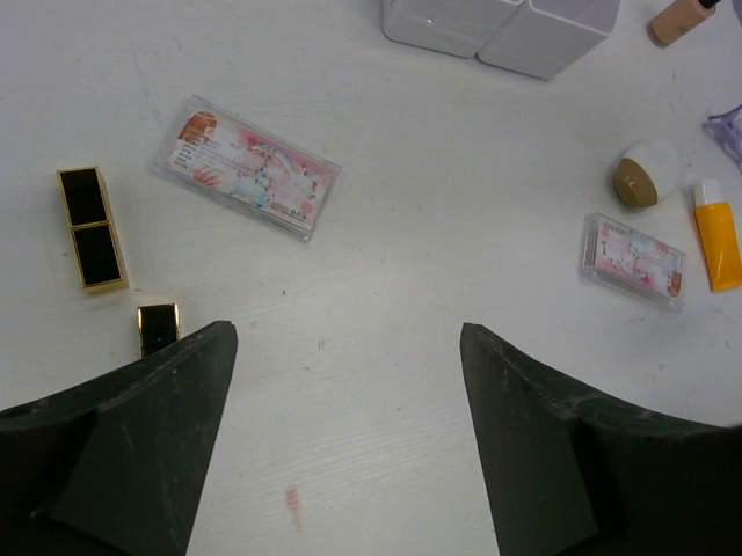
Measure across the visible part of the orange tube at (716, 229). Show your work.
True span ≈ 11.6 cm
Opposite edges: (705, 180), (731, 288)
Apparent span = sqrt((731 - 705)^2 + (288 - 180)^2) = 111 px
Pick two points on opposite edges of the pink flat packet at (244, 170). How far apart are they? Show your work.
True span ≈ 6.2 cm
Opposite edges: (228, 206), (263, 130)
Apparent span = sqrt((263 - 228)^2 + (206 - 130)^2) = 84 px
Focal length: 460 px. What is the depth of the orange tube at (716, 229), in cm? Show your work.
Distance = focal length * true span / apparent span = 460 * 11.6 / 111 = 48.1 cm
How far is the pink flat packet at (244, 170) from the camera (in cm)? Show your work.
Distance = focal length * true span / apparent span = 460 * 6.2 / 84 = 34.0 cm
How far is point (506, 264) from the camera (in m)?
0.391
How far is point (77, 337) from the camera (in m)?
0.276
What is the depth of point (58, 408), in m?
0.077
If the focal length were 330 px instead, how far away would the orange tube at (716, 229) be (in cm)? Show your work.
Distance = focal length * true span / apparent span = 330 * 11.6 / 111 = 34.5 cm
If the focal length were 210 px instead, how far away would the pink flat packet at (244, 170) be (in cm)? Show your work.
Distance = focal length * true span / apparent span = 210 * 6.2 / 84 = 15.5 cm
